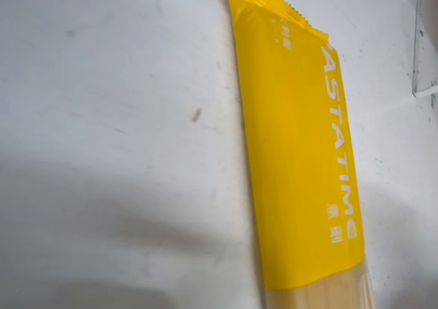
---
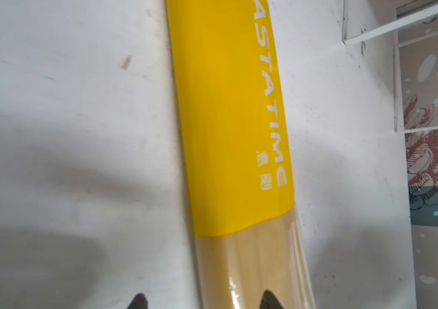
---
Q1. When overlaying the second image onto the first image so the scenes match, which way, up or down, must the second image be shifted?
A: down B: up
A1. A: down

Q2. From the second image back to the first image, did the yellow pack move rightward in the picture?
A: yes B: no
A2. A: yes

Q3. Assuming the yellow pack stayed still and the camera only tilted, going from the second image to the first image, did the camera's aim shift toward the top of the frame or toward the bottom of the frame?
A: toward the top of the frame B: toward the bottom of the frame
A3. A: toward the top of the frame

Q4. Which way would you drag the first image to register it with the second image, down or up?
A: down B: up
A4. B: up

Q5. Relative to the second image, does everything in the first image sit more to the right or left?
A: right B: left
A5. A: right

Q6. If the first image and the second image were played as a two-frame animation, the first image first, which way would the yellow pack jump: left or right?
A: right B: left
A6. B: left

